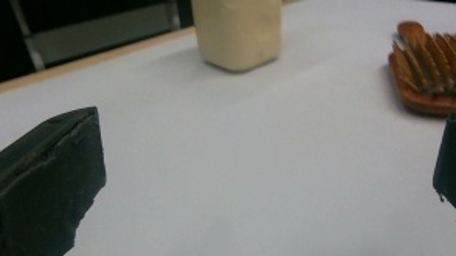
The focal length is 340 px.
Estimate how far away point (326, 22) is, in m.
0.54
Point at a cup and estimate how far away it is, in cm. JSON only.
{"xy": [234, 14], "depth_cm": 35.1}
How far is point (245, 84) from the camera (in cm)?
36.2
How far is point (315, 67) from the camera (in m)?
0.39
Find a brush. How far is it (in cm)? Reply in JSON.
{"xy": [445, 73], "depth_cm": 28.4}
